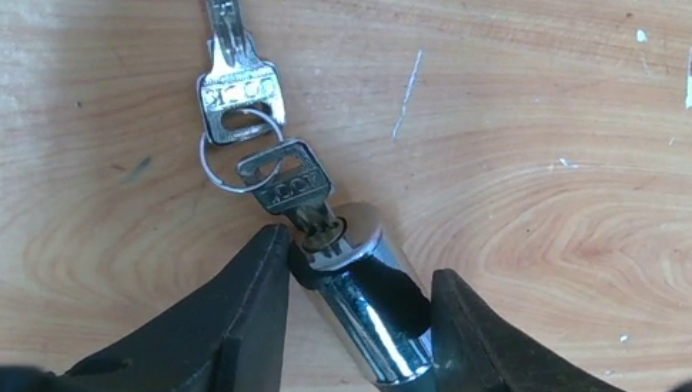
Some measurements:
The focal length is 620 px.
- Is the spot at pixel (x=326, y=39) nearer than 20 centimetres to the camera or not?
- yes
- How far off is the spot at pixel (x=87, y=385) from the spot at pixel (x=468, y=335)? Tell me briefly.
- Around 5.6 centimetres, point to point.
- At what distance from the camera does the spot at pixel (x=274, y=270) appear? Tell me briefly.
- Roughly 13.1 centimetres.
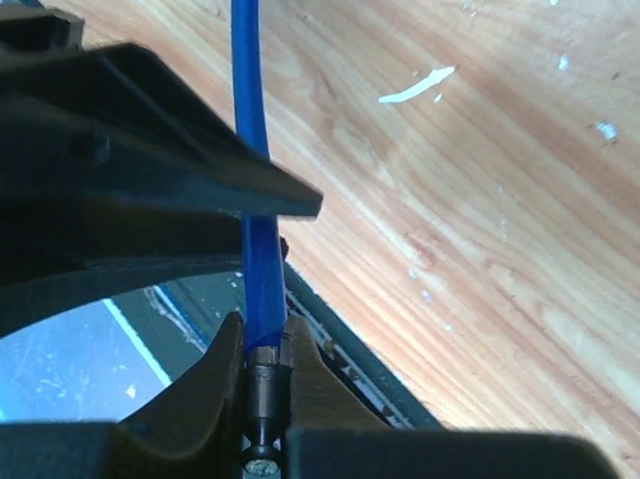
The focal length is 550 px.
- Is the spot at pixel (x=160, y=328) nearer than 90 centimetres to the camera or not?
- yes
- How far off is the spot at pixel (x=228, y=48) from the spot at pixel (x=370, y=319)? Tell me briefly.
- Around 15.3 centimetres, point to point.
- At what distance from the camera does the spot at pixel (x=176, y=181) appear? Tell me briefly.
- Roughly 14.4 centimetres.
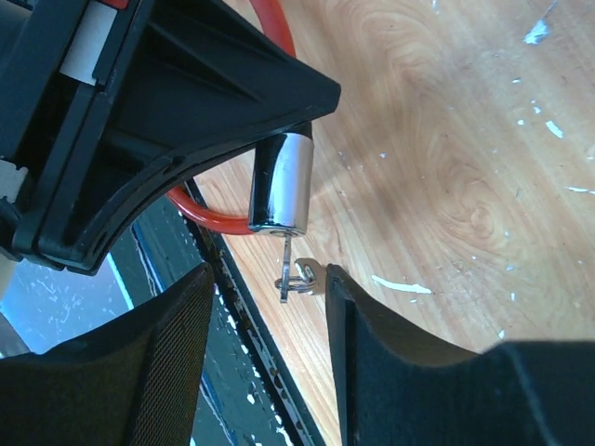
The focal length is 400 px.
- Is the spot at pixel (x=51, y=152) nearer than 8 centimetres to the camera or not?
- no
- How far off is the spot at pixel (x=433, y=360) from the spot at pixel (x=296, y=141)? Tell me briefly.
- Around 11.4 centimetres, point to point.
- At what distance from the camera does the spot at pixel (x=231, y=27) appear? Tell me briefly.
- Roughly 14.5 centimetres.
